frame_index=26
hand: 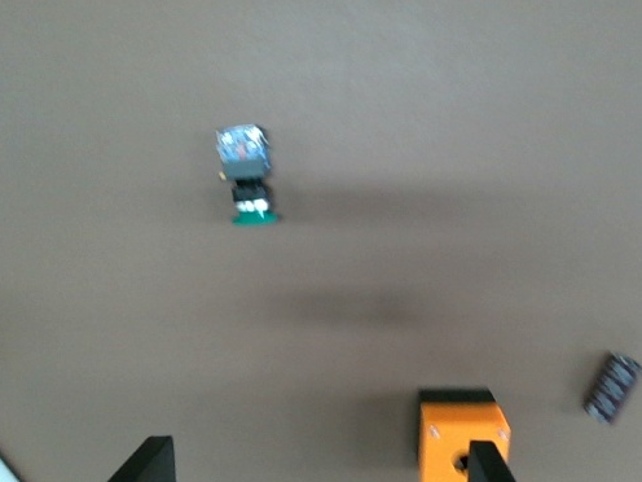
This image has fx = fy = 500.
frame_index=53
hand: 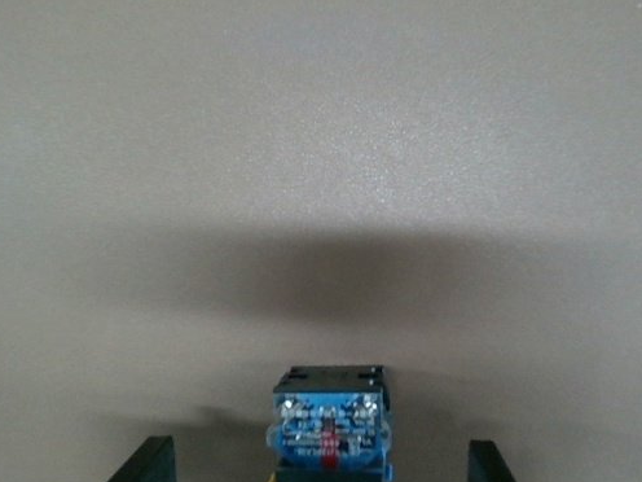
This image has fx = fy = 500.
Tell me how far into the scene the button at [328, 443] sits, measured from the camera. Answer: 144 millimeters
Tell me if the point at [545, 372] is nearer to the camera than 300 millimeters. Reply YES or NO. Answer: YES
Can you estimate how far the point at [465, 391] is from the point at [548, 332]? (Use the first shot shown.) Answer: 97 millimeters
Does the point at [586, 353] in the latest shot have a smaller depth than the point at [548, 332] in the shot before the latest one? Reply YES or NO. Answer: YES
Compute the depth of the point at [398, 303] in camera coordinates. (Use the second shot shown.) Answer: 168 millimeters
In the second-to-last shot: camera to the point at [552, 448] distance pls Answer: 479 millimeters
